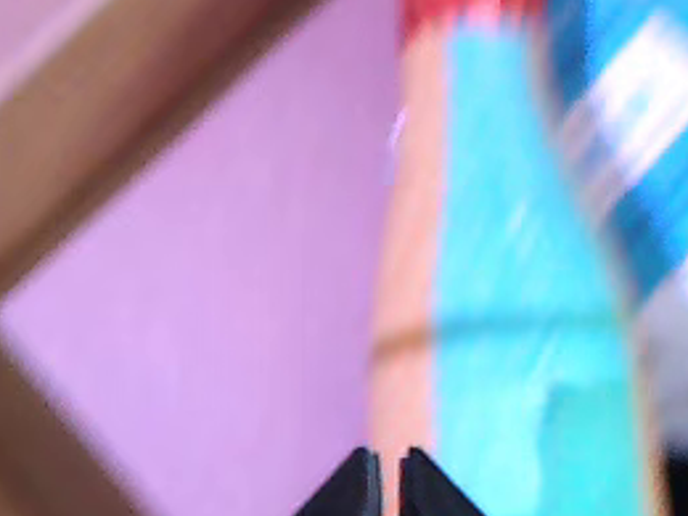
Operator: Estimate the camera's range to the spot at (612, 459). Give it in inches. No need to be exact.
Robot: 8 in
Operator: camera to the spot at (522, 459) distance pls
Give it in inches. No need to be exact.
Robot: 8 in
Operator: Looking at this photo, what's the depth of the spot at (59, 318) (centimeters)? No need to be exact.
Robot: 28 cm
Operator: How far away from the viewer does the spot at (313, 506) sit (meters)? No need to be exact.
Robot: 0.11 m
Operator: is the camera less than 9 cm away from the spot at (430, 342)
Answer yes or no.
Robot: No
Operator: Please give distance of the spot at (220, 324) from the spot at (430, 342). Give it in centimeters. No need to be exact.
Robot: 8 cm
